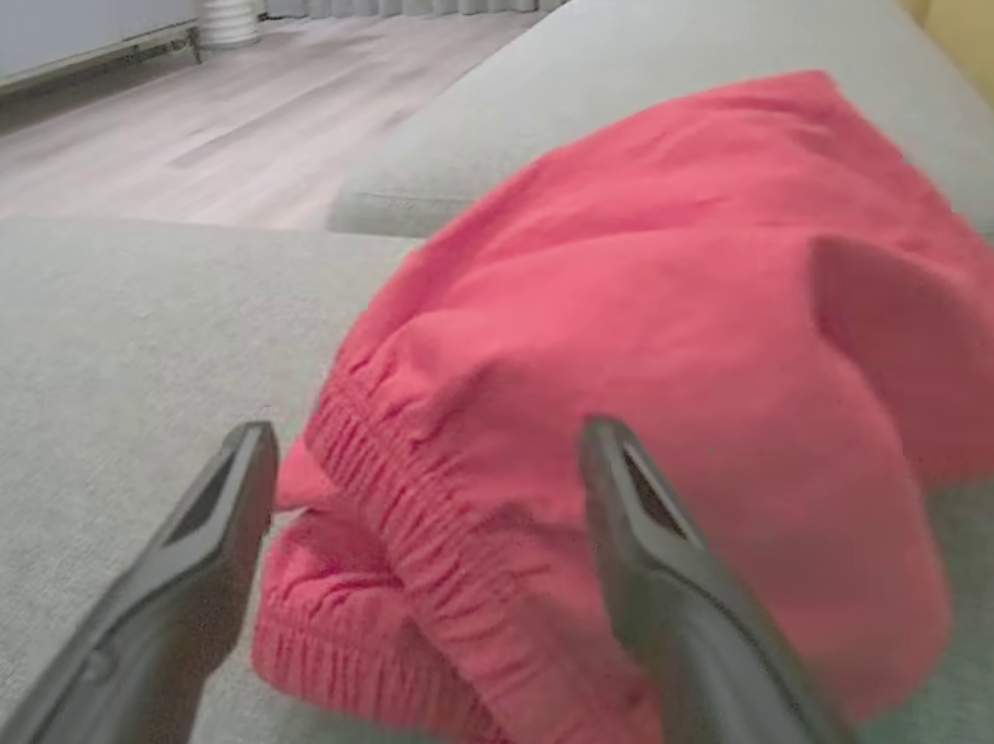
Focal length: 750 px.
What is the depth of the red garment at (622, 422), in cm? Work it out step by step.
Actual size ≈ 12.1 cm
Edges: (387, 286), (948, 612)
Size in the image = √((948 - 387)² + (612 - 286)²) = 649 px
Distance from the camera = focal length · actual size / size in the image = 750 · 12.1 / 649 = 14.0 cm
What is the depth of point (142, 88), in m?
2.676
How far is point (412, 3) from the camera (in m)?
3.626
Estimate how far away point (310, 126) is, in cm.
205.8
